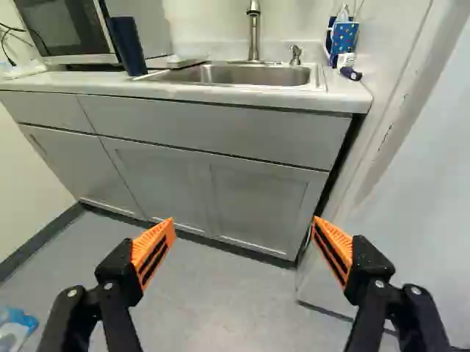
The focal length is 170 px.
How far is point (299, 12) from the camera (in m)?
0.739
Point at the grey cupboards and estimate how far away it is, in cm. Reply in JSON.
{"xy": [254, 199], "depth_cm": 66.9}
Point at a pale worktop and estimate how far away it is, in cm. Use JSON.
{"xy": [219, 94], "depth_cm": 45.5}
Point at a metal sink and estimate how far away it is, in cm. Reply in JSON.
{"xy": [242, 74], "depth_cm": 81.1}
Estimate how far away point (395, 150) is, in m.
0.294
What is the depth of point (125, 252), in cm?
12.0
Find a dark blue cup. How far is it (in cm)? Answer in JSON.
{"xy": [126, 45], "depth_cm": 55.0}
